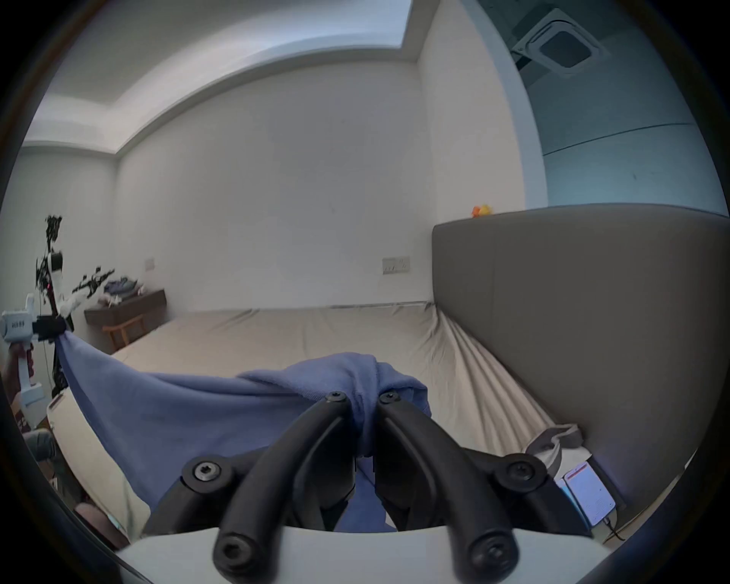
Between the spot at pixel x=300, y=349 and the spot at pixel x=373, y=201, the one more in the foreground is the spot at pixel x=300, y=349.
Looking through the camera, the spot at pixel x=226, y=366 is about 0.73m away.
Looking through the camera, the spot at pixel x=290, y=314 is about 1.33m away.
